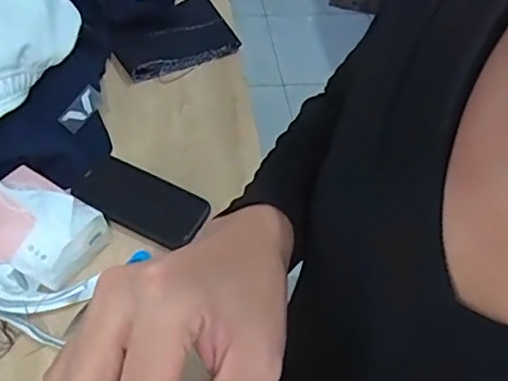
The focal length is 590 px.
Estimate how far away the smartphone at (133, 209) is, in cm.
67.5
